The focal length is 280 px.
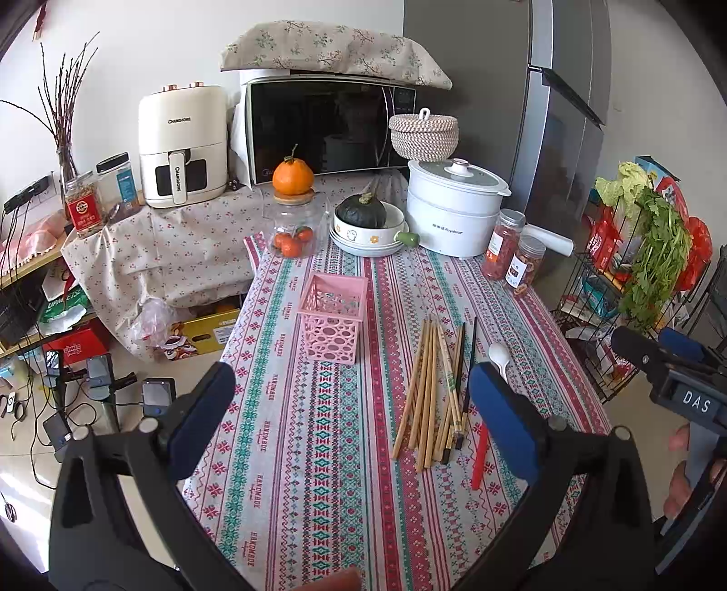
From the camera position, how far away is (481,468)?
0.805ft

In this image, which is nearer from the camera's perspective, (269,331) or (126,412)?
(269,331)

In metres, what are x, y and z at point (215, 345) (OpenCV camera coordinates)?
(-0.385, 0.168, 0.714)

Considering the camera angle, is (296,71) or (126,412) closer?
(296,71)

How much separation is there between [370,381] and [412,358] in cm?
7.4

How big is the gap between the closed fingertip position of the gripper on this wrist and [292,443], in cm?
21.5

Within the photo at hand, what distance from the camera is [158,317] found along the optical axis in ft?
1.765

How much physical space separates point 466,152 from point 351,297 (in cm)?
66.4

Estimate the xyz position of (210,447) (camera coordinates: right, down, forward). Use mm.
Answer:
(-163, 188, 255)

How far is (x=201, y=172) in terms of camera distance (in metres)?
0.543

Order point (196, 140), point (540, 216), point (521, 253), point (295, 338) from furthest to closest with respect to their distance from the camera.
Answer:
point (540, 216) > point (196, 140) > point (521, 253) > point (295, 338)

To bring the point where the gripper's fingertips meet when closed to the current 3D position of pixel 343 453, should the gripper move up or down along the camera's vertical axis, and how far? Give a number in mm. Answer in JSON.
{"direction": "down", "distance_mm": 152}

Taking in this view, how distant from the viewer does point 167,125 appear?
435 millimetres

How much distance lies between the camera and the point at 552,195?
70.3 cm

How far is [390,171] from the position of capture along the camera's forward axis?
80.3cm

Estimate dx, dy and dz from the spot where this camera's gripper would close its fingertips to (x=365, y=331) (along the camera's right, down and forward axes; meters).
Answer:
(0.022, 0.034, 0.292)

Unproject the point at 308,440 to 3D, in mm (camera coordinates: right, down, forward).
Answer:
(-49, 176, 281)

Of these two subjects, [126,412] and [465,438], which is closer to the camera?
[465,438]

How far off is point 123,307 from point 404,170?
938mm

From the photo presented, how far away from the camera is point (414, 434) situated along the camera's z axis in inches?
11.13

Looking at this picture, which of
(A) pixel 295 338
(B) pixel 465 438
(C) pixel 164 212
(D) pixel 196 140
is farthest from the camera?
(C) pixel 164 212

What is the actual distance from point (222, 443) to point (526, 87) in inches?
37.34

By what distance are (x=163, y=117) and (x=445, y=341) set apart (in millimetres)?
710

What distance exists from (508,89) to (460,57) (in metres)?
0.203

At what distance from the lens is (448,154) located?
0.571 meters

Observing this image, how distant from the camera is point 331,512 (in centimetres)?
21.3

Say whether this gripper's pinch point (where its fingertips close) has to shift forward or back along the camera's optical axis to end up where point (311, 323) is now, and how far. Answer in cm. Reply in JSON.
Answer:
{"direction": "forward", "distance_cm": 19.5}
